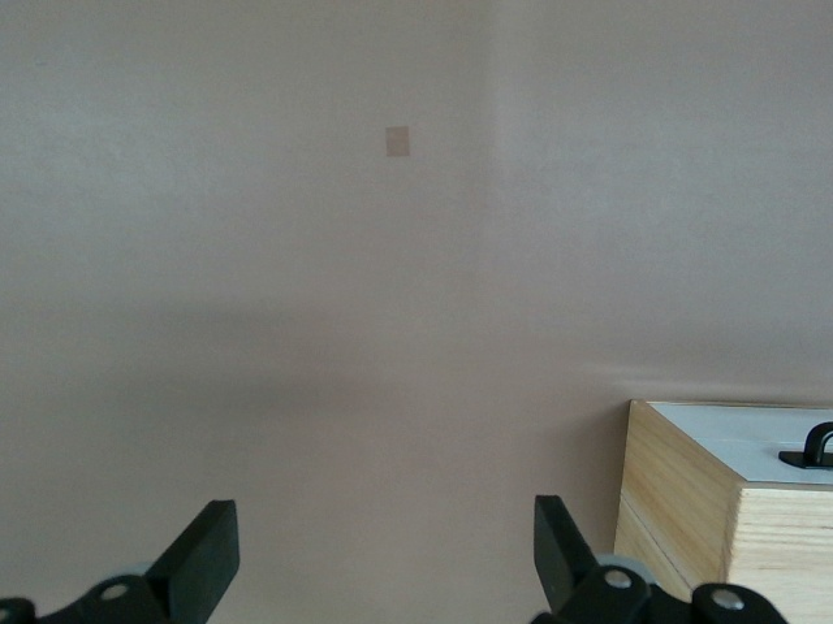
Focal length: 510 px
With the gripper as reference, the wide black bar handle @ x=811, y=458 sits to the right.
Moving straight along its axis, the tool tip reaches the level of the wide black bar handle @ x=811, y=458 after 23.2 cm.
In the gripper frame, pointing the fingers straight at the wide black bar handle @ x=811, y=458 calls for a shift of 32.3 cm right and 7.1 cm down.
